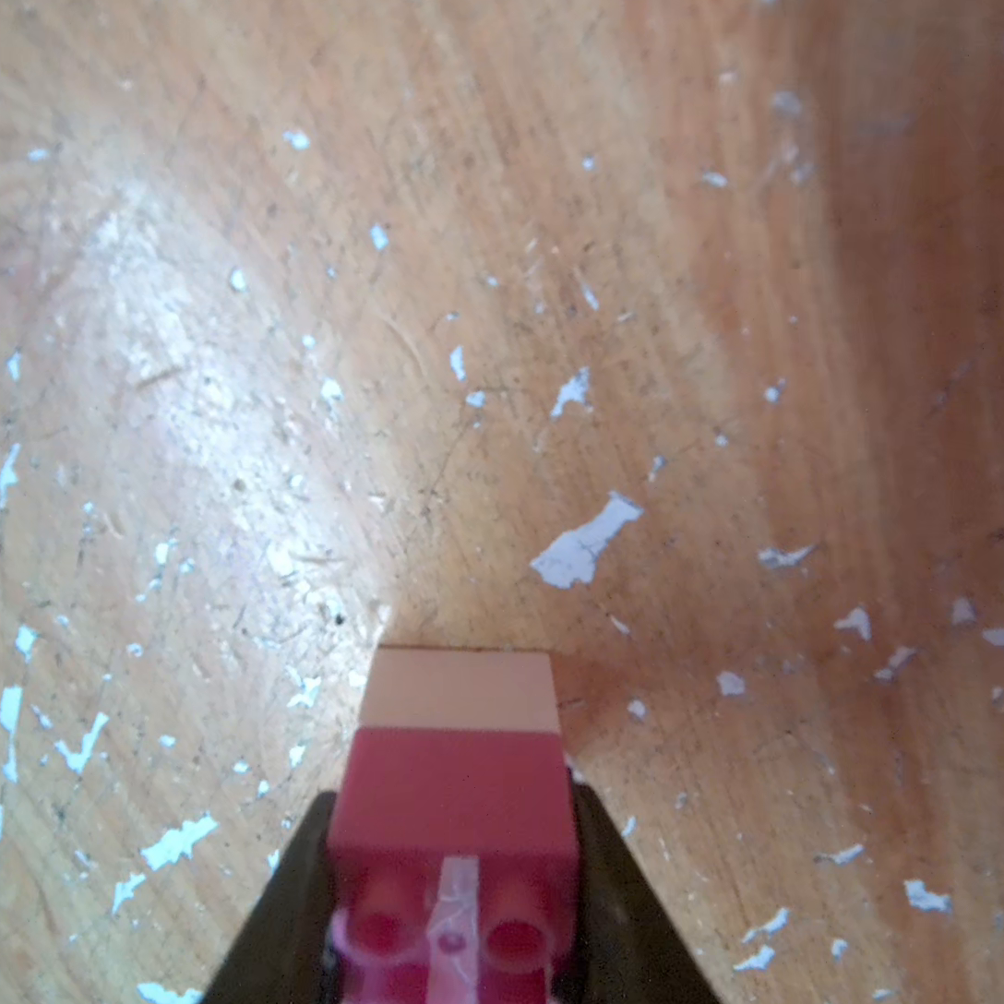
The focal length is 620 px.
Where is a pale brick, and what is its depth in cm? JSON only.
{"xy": [458, 685], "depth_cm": 9.7}
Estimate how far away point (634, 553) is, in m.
0.09
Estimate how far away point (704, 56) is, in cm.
7.2
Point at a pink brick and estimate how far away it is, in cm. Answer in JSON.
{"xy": [449, 774], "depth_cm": 8.4}
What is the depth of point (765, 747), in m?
0.10
